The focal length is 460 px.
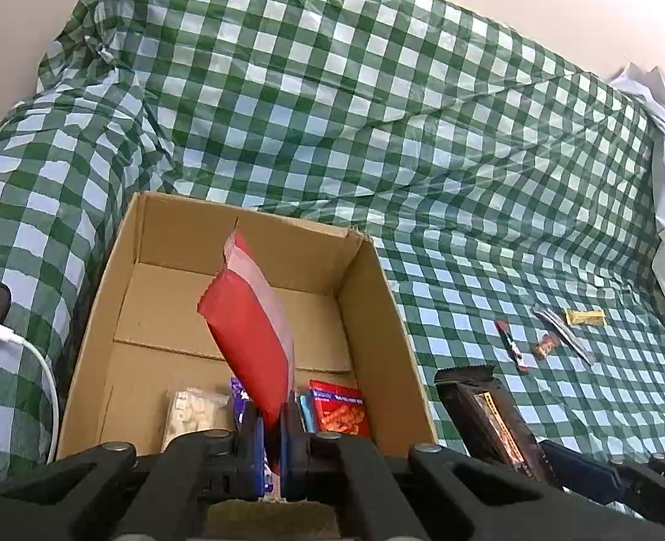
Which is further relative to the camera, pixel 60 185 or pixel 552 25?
pixel 552 25

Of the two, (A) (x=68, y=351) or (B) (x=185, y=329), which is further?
(B) (x=185, y=329)

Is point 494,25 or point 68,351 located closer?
point 68,351

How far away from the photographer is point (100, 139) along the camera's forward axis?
0.503 metres

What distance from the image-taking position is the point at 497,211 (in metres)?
0.881

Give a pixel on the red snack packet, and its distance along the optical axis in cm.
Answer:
(251,334), 13.0 cm

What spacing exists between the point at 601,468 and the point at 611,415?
0.597 m

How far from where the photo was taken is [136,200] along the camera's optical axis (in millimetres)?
463

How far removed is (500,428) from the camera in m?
0.199

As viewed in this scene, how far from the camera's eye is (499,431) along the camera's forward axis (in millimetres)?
198

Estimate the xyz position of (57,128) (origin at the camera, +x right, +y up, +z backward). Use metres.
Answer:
(-0.316, 0.174, -0.451)

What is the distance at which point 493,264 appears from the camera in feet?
2.866

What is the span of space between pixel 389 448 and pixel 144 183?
1.571ft

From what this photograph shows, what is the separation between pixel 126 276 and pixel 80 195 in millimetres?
102

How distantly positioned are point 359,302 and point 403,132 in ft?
1.230

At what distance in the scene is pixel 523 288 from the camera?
2.772ft

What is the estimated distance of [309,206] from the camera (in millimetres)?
757

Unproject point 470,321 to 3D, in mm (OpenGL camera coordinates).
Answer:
(221, -78, -706)
